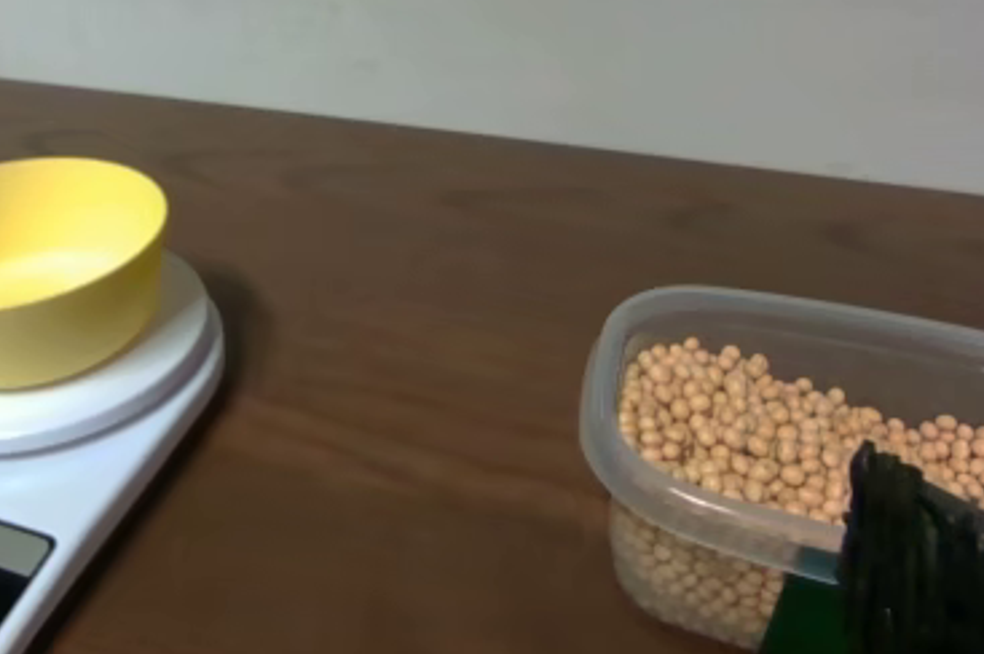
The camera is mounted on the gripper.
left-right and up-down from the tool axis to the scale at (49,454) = Left 125mm / down 128mm
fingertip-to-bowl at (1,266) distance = 333mm
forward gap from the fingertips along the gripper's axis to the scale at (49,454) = 186mm
